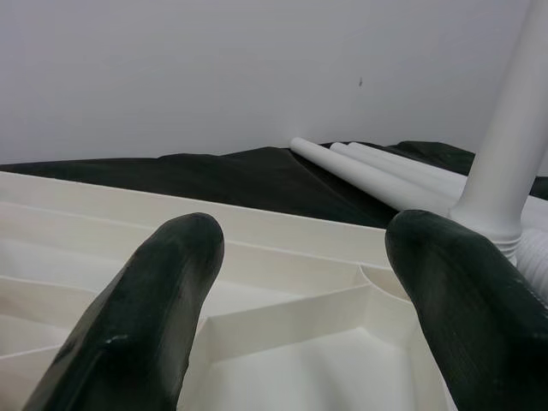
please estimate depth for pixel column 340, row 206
I'd say 0.363 meters.
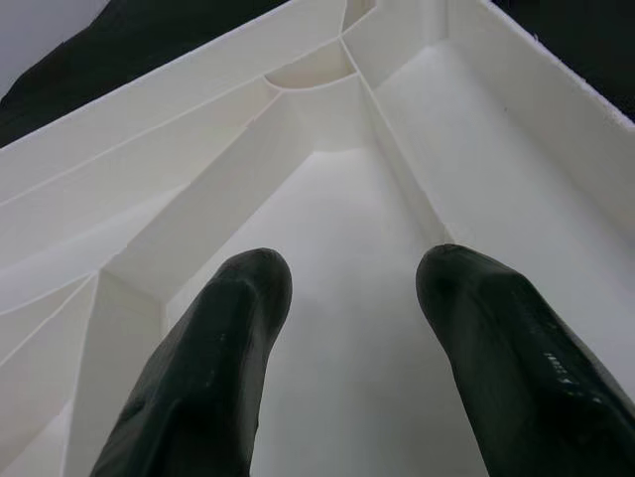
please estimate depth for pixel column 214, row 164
I'd say 0.166 meters.
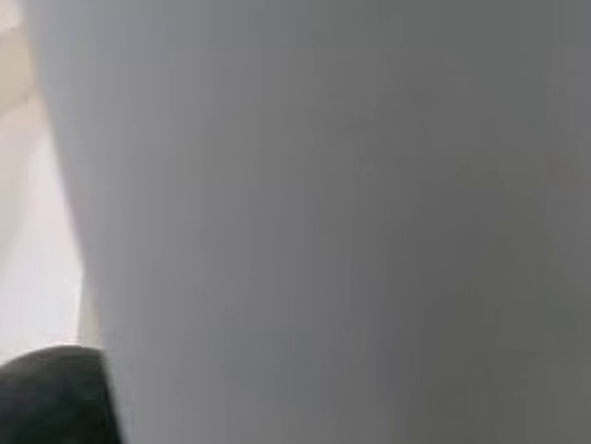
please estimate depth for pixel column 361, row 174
I'd say 0.042 meters.
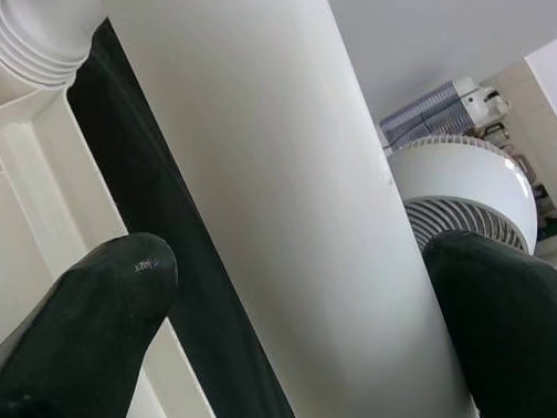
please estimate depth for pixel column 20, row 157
I'd say 0.221 meters.
